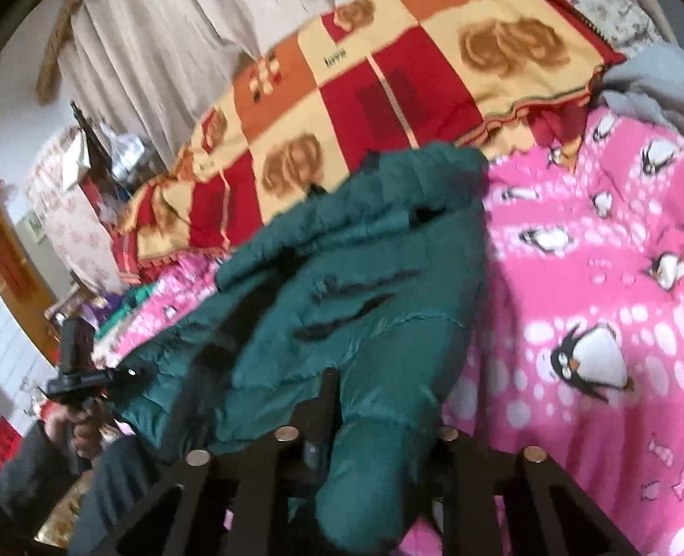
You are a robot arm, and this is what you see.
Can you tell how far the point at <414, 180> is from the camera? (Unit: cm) Roughly 32.8 cm
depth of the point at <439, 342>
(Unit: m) Roughly 0.110 m
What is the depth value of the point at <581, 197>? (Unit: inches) Roughly 10.0 in
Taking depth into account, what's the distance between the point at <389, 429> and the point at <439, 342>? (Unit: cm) Roughly 4.6 cm
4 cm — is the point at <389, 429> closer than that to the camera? No
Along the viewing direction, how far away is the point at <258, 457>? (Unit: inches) Roughly 2.6 in
